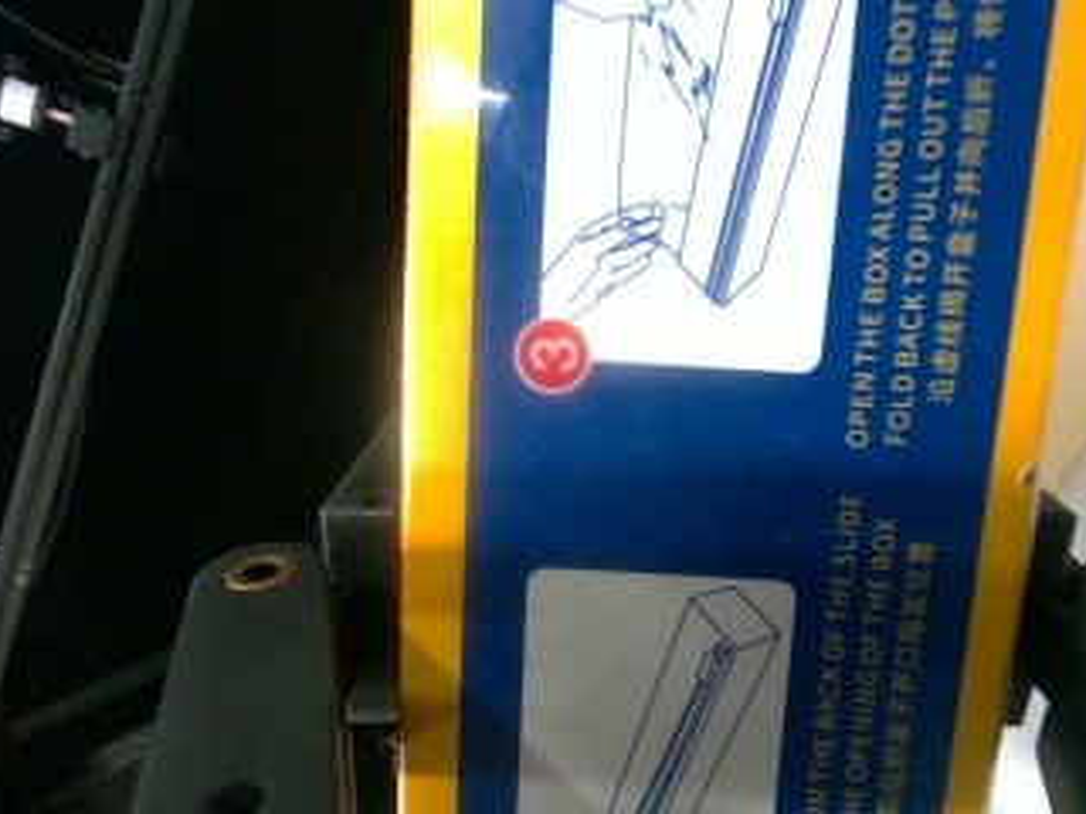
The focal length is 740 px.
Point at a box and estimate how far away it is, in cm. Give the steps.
Position in the image: (744, 191)
Edges: (404, 402), (1039, 410)
Span in pixels = √((1039 − 404)² + (410 − 402)²) = 635 px
Real span ≈ 5.8 cm
Distance from the camera = focal length × real span / span in pixels = 740 × 5.8 / 635 = 6.8 cm
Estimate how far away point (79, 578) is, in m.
0.860
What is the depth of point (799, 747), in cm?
7.3
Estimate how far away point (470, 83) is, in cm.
6.4
